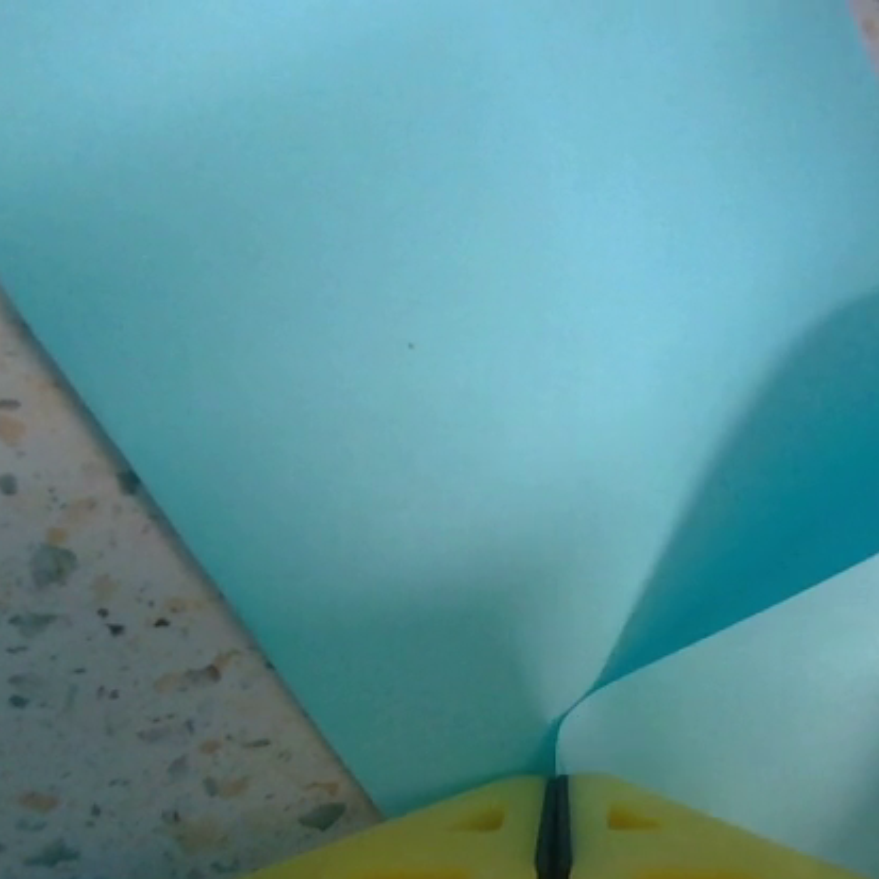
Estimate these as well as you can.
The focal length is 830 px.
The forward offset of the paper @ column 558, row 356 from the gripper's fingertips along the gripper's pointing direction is 2cm.
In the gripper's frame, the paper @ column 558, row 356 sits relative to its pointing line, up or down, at 5cm up.
